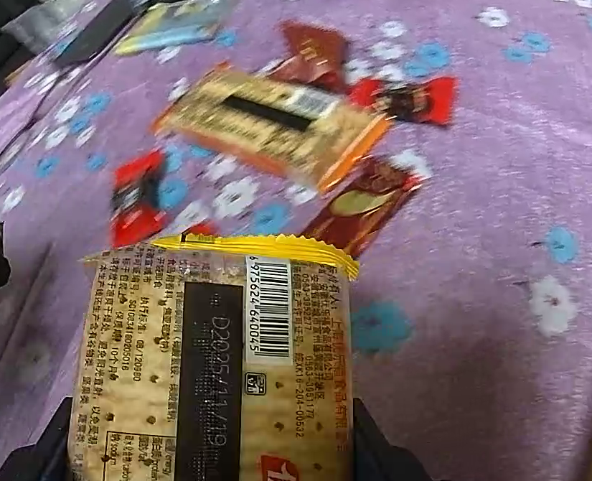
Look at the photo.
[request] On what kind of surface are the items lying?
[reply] A purple, flower-patterned cloth
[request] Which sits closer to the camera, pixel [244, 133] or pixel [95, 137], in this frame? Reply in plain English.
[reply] Pixel [244, 133] is nearer.
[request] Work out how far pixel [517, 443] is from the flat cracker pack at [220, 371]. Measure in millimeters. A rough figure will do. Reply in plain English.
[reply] That's roughly 127 millimeters.
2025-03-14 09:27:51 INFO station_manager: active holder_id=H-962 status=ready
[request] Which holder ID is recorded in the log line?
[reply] H-962
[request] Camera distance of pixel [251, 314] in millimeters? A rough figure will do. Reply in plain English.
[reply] 100 millimeters from the camera.
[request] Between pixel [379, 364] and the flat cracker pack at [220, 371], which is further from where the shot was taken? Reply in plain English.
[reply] Pixel [379, 364] is more distant.
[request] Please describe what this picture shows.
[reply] A gripper holds a clear-wrapped pack of crackers in the foreground, while another such pack and several small wrapped snacks lie behind it.
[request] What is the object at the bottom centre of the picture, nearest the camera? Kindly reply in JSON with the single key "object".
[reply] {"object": "packaged crackers"}
